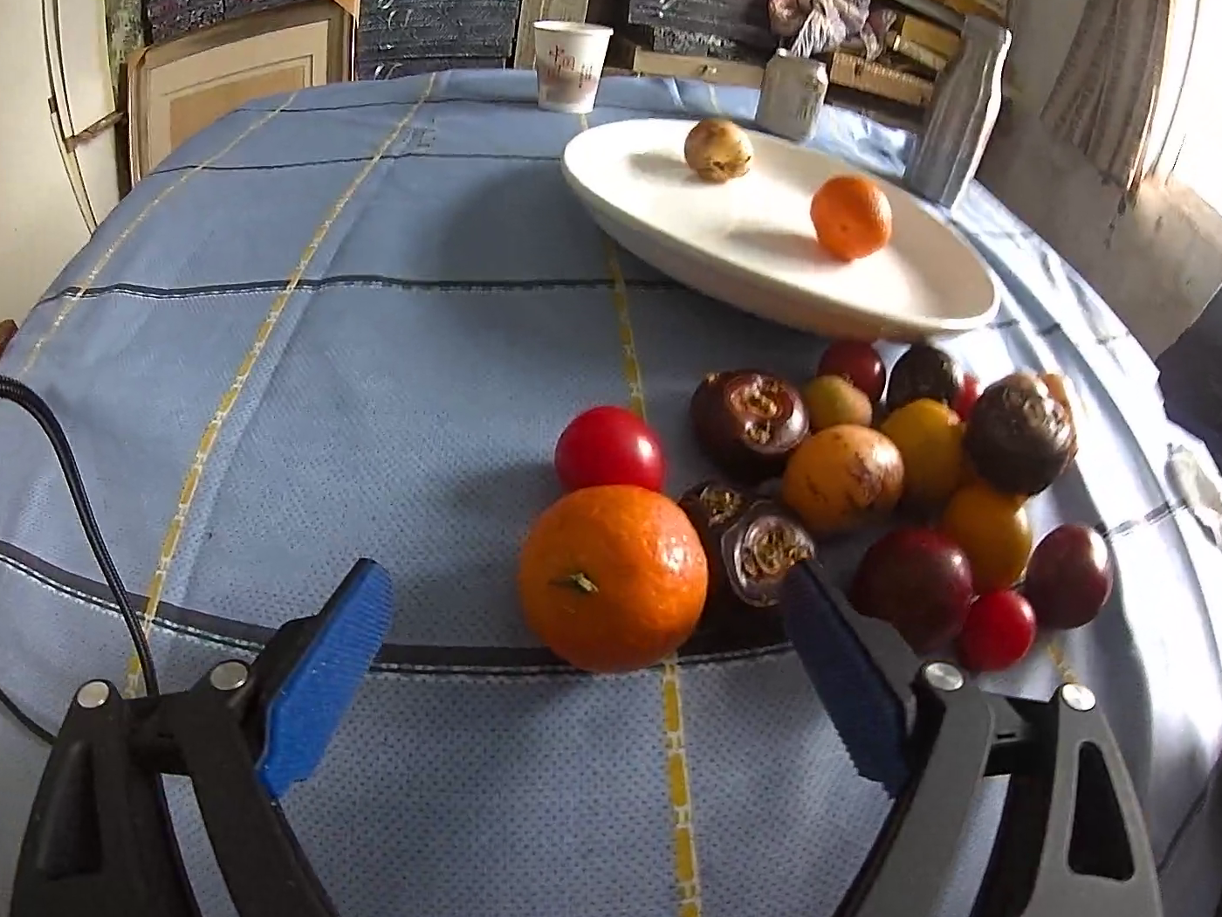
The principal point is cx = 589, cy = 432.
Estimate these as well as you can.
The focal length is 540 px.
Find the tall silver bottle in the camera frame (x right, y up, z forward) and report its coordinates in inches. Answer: (14.2, 10.4, 15.8)
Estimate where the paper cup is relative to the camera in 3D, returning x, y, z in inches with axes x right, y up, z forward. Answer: (-0.5, 12.9, 15.4)
